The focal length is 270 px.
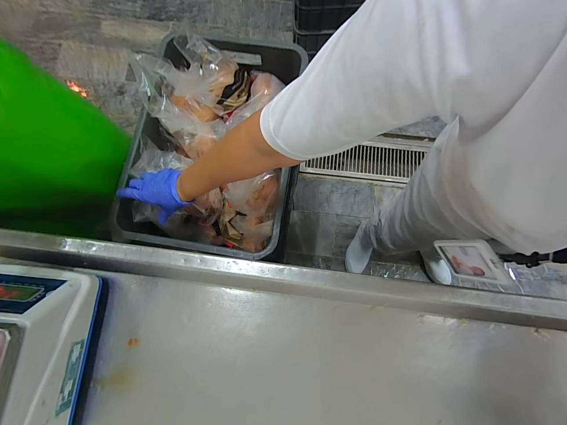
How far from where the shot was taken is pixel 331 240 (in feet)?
4.099

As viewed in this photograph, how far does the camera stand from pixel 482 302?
1.416 ft

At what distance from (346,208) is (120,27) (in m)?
1.688

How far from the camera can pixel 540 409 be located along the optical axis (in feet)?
1.435

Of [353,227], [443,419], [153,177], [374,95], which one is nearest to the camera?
[374,95]

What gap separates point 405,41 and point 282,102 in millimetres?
151

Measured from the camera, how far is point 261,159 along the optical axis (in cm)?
36.9

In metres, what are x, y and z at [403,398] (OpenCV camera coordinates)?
(0.193, 0.299, 0.434)

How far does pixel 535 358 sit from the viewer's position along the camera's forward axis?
0.448 m

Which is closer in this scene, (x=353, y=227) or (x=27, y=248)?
(x=27, y=248)

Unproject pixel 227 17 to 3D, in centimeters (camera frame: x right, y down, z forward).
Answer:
(-31.1, -109.0, 150.8)

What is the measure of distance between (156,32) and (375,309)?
6.075ft

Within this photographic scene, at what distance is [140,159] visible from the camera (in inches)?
23.56

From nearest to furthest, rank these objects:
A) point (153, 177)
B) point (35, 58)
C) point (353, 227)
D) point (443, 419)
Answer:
point (443, 419) → point (153, 177) → point (353, 227) → point (35, 58)

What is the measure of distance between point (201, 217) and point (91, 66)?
147.6 cm

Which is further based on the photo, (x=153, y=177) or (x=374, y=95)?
(x=153, y=177)

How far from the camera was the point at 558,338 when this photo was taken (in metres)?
0.445

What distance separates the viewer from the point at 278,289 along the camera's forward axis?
0.451m

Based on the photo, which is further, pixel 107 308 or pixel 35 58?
pixel 35 58

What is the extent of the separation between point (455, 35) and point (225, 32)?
166.8cm

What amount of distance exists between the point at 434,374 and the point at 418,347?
0.048 meters

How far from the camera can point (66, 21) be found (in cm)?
163.1

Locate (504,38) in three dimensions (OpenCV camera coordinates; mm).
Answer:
(112, -88, 136)
